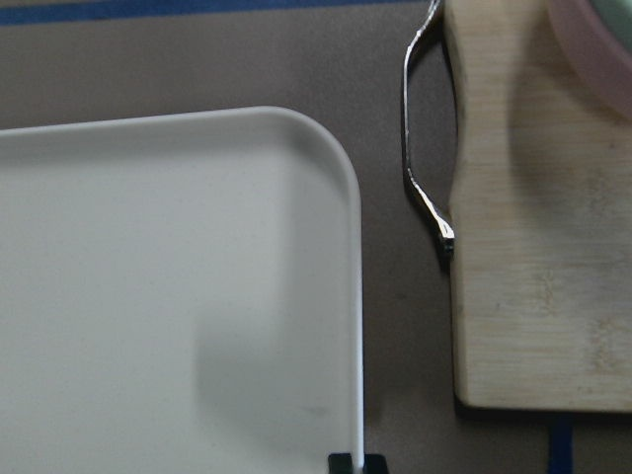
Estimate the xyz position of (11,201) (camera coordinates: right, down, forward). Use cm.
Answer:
(-15.7, -1.7, 23.3)

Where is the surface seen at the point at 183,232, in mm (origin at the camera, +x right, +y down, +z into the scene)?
(-63, -1, 216)

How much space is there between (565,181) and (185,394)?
19.0cm

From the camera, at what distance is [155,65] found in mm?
247

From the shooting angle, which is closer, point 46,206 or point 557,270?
point 557,270

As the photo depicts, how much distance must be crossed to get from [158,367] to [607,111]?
0.225 m

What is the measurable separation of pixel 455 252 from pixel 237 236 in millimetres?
98

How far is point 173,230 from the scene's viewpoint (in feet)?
0.710

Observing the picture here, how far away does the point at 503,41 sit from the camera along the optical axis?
7.92 inches

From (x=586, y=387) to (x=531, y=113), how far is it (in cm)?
11.5

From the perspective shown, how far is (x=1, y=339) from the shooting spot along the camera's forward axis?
226mm

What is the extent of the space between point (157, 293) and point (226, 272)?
35 mm

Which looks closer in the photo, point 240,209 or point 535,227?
point 535,227

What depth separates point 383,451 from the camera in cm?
20.3

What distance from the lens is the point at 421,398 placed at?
0.667 feet

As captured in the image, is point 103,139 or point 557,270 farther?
point 103,139

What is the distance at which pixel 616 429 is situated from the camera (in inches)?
7.45

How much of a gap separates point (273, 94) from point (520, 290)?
150 millimetres

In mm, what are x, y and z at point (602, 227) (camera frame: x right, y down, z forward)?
(117, -3, 186)

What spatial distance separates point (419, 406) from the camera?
7.99 inches

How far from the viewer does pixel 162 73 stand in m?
0.245
